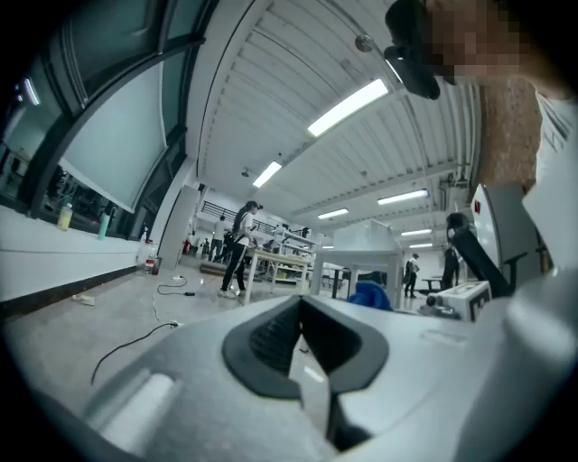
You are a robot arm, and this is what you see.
How much more distant than the walking person located at (239,247) is the surface at (328,220) (m)? 3.10 m.
I want to know how far the surface at (373,244) is from the camera. Answer in m. 0.83 m.
I'm trying to tell which is farther from the camera, the surface at (411,204) or the surface at (339,246). The surface at (411,204).
How far does the camera sit from the surface at (302,142) (m)? 2.31 m.
please estimate depth for the surface at (260,137)
Answer in m. 2.32 m.
Estimate, in the real 3D scene, the distance from the surface at (339,246) to the walking person located at (239,247). Answer in m. 1.38 m.
